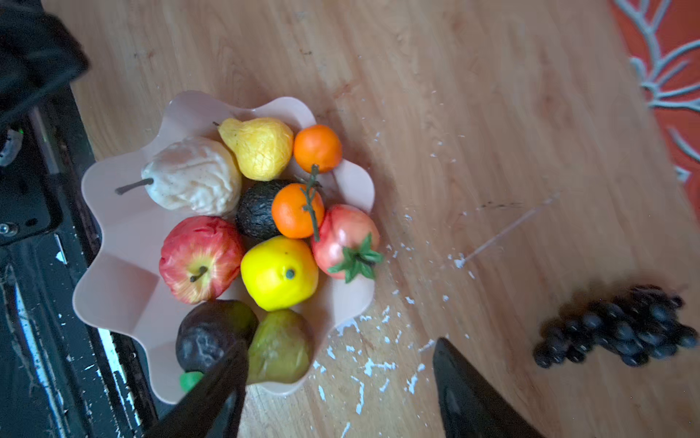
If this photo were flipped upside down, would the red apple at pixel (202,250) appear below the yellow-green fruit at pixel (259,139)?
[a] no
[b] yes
a
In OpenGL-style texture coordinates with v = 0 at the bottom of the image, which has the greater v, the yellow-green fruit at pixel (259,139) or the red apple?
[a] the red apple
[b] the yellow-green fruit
b
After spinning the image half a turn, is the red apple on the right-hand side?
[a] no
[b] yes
b
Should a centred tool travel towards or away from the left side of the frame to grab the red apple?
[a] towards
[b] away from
a
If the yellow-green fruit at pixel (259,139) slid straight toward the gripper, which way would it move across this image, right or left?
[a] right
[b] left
a
